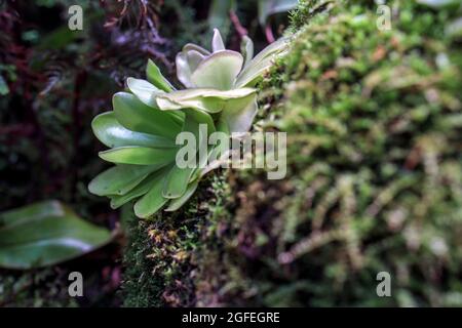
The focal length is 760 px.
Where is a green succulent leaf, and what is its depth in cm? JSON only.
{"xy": [200, 98], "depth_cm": 33.7}
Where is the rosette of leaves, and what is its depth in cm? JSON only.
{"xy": [172, 116], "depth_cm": 35.8}
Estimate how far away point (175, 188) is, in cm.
33.6
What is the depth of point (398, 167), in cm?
27.6
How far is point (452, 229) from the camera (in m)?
0.265
